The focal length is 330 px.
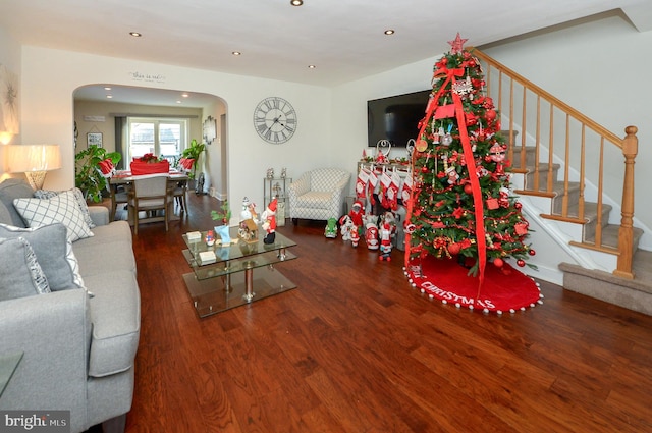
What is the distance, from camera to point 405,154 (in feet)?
14.9

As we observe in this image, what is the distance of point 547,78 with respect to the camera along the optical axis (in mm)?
3805

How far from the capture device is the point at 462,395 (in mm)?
1625

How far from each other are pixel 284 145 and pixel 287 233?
162 cm

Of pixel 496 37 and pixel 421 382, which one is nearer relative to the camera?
pixel 421 382

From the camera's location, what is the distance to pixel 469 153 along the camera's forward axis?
8.55 feet

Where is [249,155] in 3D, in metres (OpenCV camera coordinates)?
(-1.20, -0.96, 5.19)

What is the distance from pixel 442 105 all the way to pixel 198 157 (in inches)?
280

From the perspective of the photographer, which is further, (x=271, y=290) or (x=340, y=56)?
(x=340, y=56)

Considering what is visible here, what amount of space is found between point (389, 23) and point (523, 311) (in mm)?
2642

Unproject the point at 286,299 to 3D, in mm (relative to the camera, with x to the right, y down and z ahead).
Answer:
(-316, 665, 2674)

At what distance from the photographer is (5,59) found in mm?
3098

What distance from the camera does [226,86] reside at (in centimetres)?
484

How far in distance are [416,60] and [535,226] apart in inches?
96.3

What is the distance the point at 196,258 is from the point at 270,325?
76cm

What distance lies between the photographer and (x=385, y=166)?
15.1ft

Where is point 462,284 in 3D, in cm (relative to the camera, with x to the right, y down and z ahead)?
(117, 59, 287)

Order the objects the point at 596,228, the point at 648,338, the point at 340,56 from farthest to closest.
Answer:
1. the point at 340,56
2. the point at 596,228
3. the point at 648,338

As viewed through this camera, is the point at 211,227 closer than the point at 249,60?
No

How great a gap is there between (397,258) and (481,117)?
1677mm

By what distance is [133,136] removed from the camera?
8.95 metres

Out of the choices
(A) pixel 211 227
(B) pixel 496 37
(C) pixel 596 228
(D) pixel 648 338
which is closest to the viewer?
(D) pixel 648 338

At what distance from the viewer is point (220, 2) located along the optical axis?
257cm
